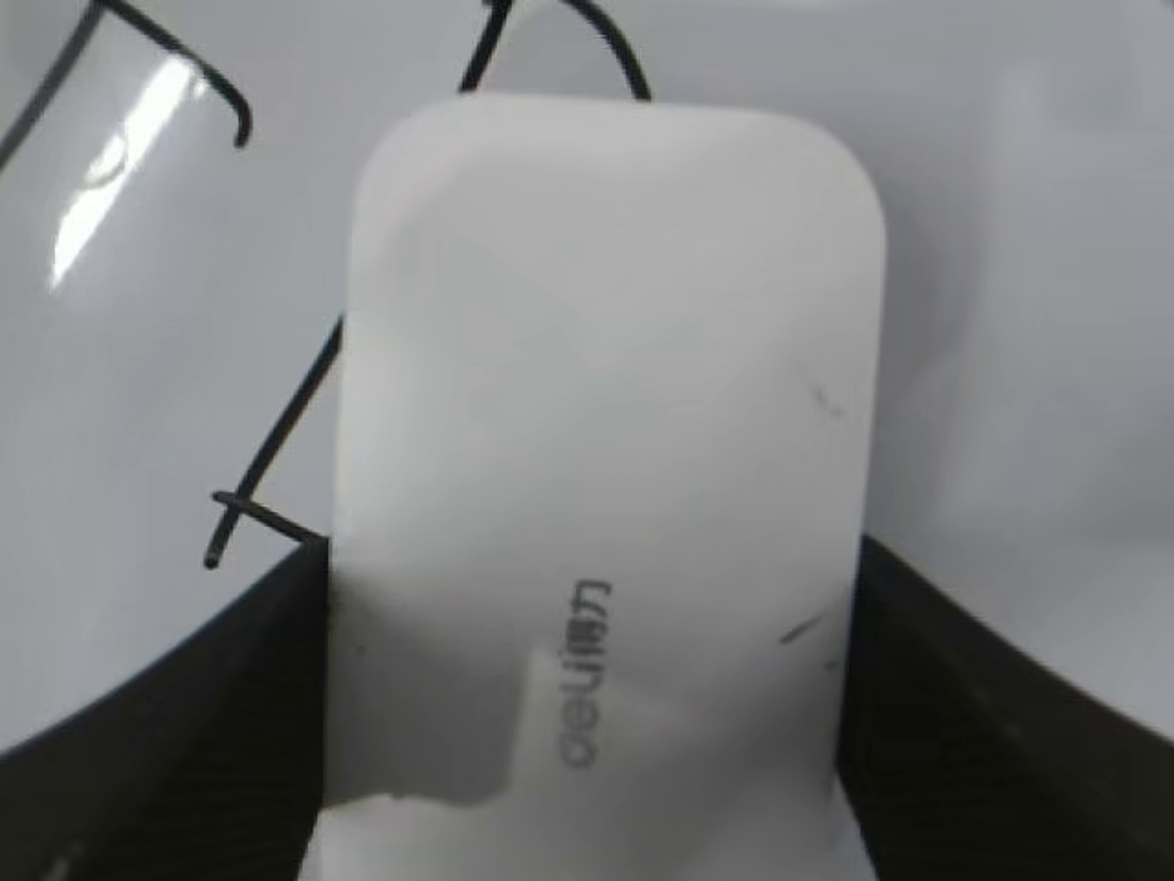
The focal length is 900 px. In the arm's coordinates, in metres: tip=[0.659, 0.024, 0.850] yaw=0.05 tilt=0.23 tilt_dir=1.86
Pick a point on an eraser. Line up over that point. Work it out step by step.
Eraser: pixel (606, 461)
Where the gripper would land: (582, 596)
Error right in the picture ≈ 0.003 m
Error up in the picture ≈ 0.023 m
Picture right, in the arm's axes = (cos(yaw), sin(yaw)) = (cos(0.05), sin(0.05)) = (0.999, 0.050)
Picture up, in the arm's axes = (-sin(yaw), cos(yaw)) = (-0.050, 0.999)
Move = error right × picture right + error up × picture up = 0.003 × (0.999, 0.050) + 0.023 × (-0.050, 0.999) = (0.002, 0.023) m
Goal = tip + move = (0.659, 0.024) + (0.002, 0.023) = (0.661, 0.047) m
Distance to move = √(0.002² + 0.023²) = 0.023 m
Lined up to begin with (within 0.02 m)? 0.023 ≥ 0.02, so no
